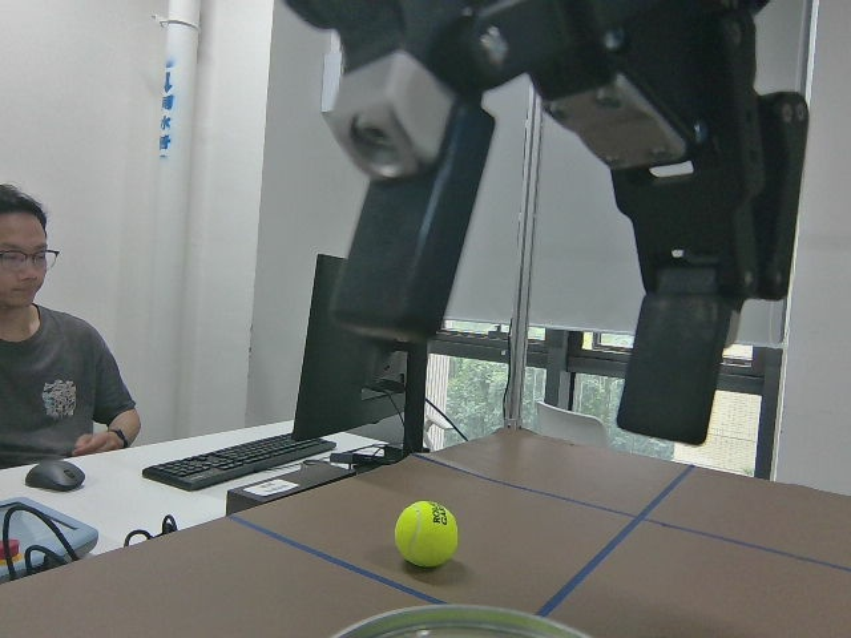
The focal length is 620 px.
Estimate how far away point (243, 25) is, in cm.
238.3
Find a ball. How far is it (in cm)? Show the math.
Pixel: (427, 528)
Edge pixels: (426, 501), (426, 566)
Apparent size = 566 - 501 = 65 px
True size ≈ 6.7 cm
Depth = focal length * true size / apparent size = 620 * 6.7 / 65 = 63.9 cm
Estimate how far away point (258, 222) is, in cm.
234.0
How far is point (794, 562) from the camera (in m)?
0.758
